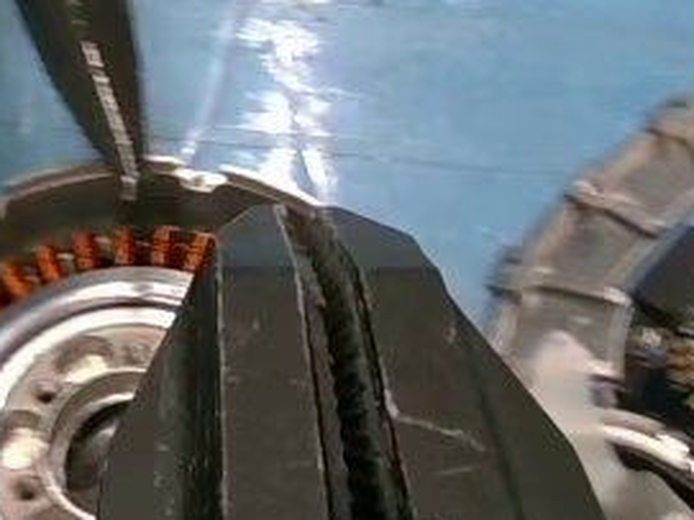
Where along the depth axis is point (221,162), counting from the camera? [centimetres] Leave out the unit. 21.6
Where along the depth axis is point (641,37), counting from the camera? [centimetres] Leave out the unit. 25.1
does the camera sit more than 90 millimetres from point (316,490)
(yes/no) No
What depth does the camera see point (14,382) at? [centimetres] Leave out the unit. 14.4
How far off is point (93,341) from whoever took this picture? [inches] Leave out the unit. 5.9
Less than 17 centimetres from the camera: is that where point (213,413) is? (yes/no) Yes
